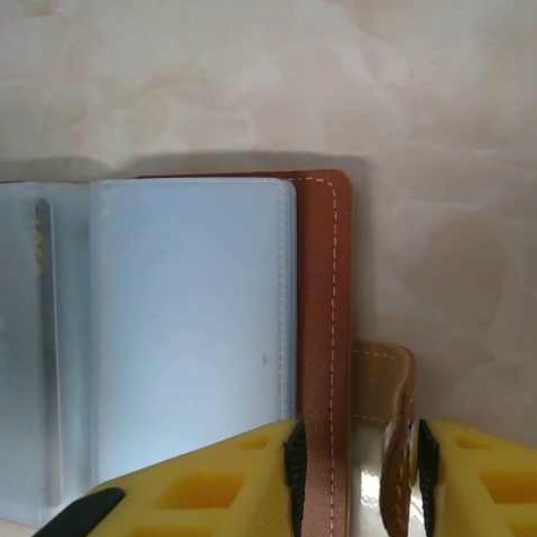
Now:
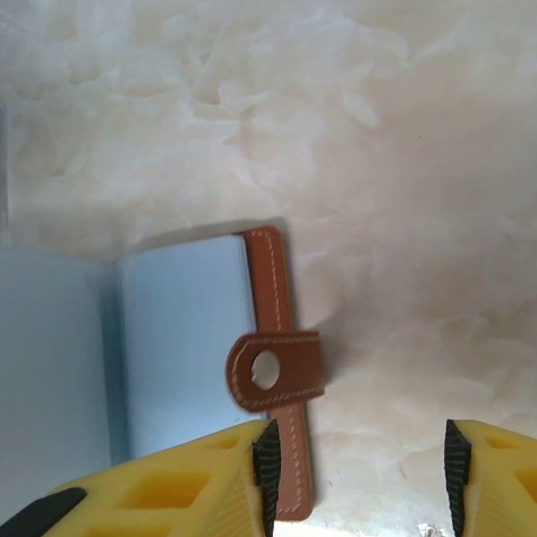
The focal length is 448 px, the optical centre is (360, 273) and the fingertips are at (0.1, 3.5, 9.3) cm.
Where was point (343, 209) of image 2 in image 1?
[519, 139]
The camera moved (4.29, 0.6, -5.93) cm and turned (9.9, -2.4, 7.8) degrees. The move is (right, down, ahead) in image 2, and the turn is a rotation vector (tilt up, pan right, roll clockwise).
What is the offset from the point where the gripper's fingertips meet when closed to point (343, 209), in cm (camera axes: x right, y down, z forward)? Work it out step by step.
Match in image 1: (519, 139)
Lens distortion: small
With the camera's turn undone = (519, 139) rotated by (-9.9, 2.4, -7.8) degrees = (520, 198)
Parallax in x = 520 - 343 = 177 px
Pixels from centre = 520 - 360 = 160 px
Depth = (focal length × move right - pixels from centre × move ahead) / parallax = (448 × 4.29 - 160 × (-5.93)) / 177 = (1921.92 - (-948.8)) / 177 = 2870.72 / 177 = 16.2 cm
Right of the camera = (x - centre x) × depth / focal length = (343 - 360) × 16.2 / 448 = -0.6 cm
Down from the camera = (y - centre y) × depth / focal length = (209 - 273) × 16.2 / 448 = -2.3 cm
From the fingertips = (right, down, depth) - fingertips = (-0.6, -2.3, 16.2) - (0.1, 3.5, 9.3) = (-0.7, -5.8, 6.9) cm
Between the fingers? no
